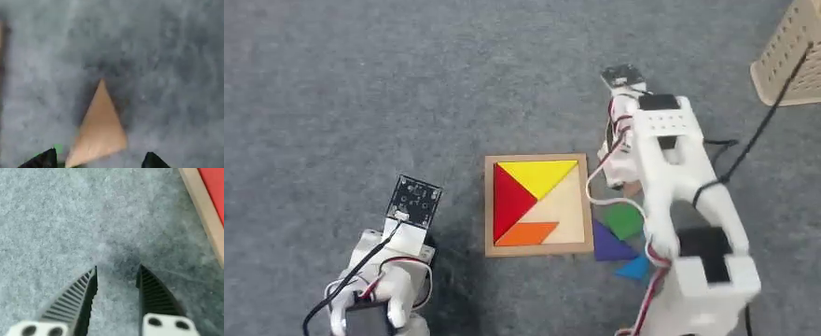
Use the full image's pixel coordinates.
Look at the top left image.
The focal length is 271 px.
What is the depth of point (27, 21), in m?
0.118
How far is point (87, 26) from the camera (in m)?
0.117
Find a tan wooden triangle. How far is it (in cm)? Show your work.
Pixel: (99, 130)
Edges: (82, 122), (126, 141)
Apparent size = sqrt((126 - 82)**2 + (141 - 122)**2) = 48 px
Actual size ~ 2.3 cm
Depth = focal length * actual size / apparent size = 271 * 2.3 / 48 = 13.0 cm
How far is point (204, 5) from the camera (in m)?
0.112
